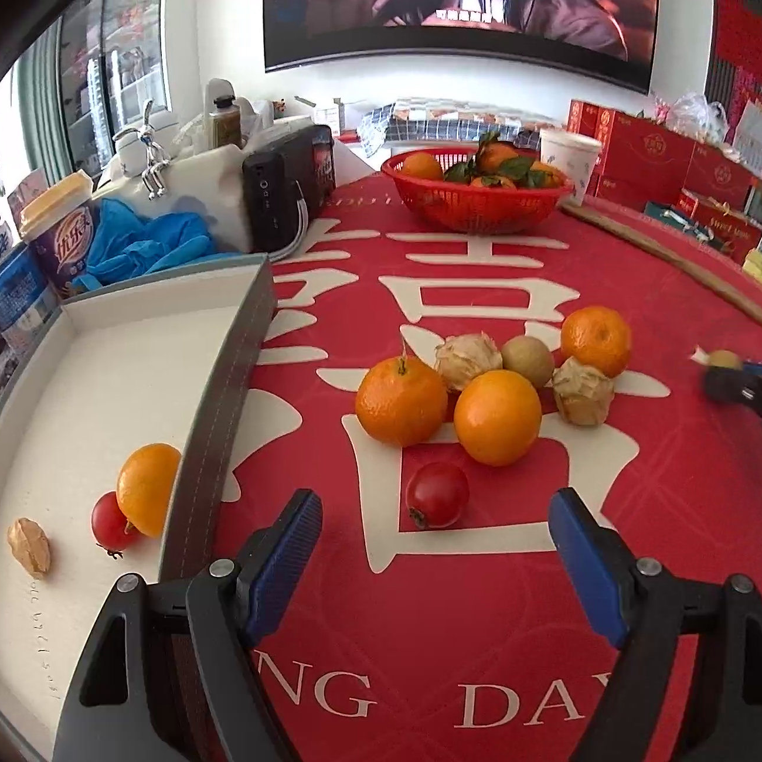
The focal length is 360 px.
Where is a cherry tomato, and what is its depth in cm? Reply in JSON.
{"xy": [438, 490], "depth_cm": 11.6}
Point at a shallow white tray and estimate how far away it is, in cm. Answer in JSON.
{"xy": [155, 361], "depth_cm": 17.0}
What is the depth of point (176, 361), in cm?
17.0
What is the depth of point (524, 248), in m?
0.263
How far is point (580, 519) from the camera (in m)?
0.091
